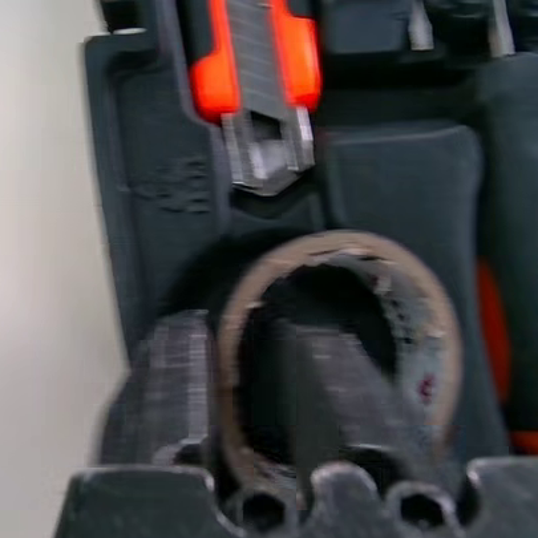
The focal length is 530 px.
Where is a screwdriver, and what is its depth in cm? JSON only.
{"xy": [251, 49], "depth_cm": 10.3}
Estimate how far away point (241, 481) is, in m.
0.093
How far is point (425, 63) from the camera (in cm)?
10.9
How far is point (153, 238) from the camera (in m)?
0.097
